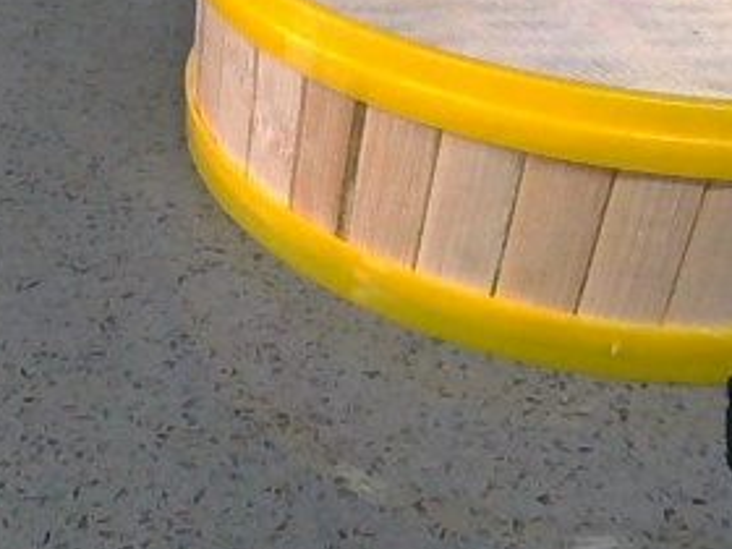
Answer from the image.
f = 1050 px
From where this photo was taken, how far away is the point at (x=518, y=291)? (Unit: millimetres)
236 millimetres.
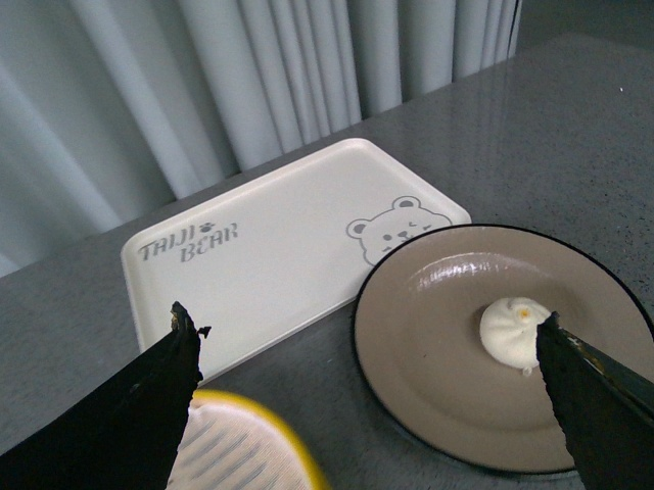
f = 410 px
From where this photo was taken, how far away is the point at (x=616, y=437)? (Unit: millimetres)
74 millimetres.
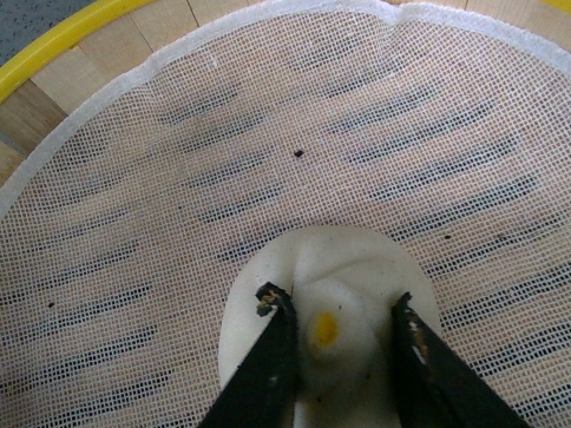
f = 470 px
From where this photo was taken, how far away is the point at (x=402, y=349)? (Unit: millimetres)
81 millimetres.
